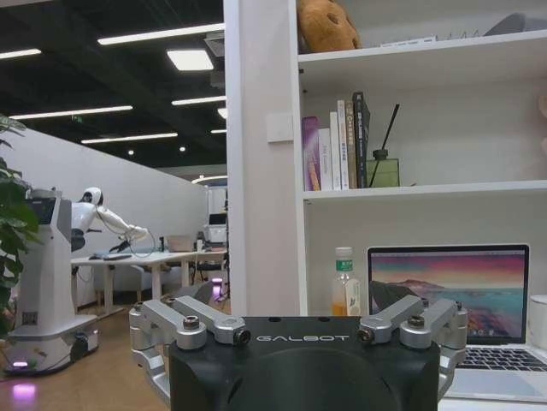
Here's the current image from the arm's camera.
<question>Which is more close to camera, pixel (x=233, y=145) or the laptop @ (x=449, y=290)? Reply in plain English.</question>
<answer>Should be the laptop @ (x=449, y=290).</answer>
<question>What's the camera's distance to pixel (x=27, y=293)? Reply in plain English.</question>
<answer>Around 8.1 feet.</answer>
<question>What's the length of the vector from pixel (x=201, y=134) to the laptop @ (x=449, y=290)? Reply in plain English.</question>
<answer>23.7 feet</answer>
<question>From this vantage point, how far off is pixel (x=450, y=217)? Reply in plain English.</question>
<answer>Around 3.3 feet.</answer>
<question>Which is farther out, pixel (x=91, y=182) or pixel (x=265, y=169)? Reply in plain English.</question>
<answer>Looks like pixel (x=91, y=182).</answer>
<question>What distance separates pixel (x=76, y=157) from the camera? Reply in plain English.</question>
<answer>Looks like 14.3 feet.</answer>
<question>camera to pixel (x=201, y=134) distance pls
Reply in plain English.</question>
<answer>It's 24.2 feet away.</answer>
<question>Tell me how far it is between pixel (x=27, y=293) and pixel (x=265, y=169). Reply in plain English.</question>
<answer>7.8 feet</answer>
